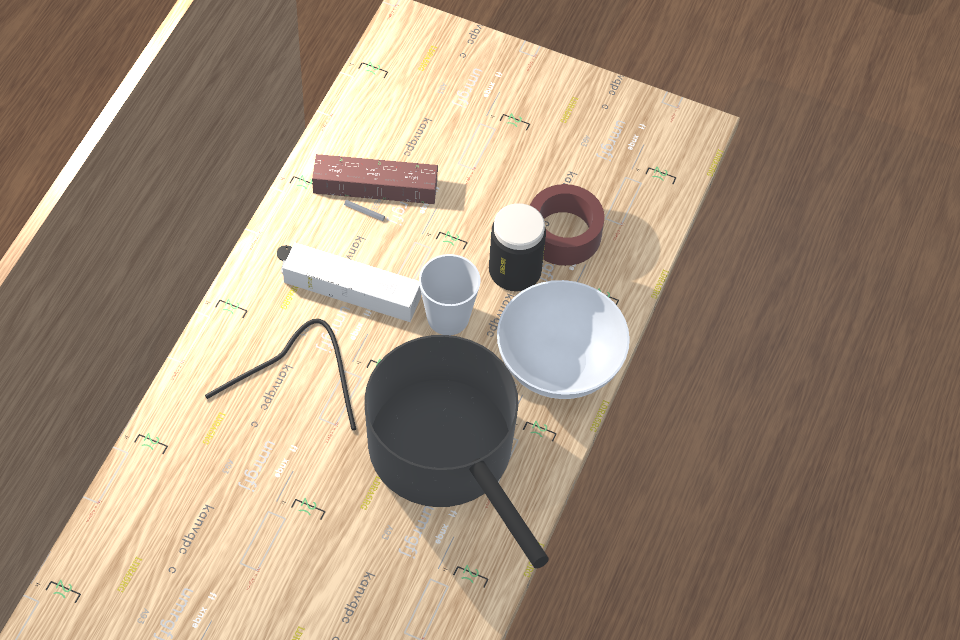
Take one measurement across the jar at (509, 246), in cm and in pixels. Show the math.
True size ≈ 7.3 cm
Edges: (490, 245), (543, 249)
Size in the image = √((543 − 490)² + (249 − 245)²) = 53 px
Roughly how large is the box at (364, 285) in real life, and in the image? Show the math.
True size ≈ 19.6 cm
Edges: (286, 261), (418, 302)
Size in the image = √((418 − 286)² + (302 − 261)²) = 138 px
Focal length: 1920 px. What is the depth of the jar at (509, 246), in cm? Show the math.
Depth = focal length × true size ÷ size in the image = 1920 × 7.3 ÷ 53 = 264.5 cm
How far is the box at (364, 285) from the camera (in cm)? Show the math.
Depth = focal length × true size ÷ size in the image = 1920 × 19.6 ÷ 138 = 272.7 cm
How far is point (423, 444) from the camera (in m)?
2.576
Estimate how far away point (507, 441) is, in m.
2.474
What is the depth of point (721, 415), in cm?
361.9
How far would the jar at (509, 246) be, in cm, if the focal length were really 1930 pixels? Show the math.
Depth = focal length × true size ÷ size in the image = 1930 × 7.3 ÷ 53 = 265.8 cm
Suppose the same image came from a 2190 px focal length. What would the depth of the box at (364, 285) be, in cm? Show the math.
Depth = focal length × true size ÷ size in the image = 2190 × 19.6 ÷ 138 = 311.0 cm
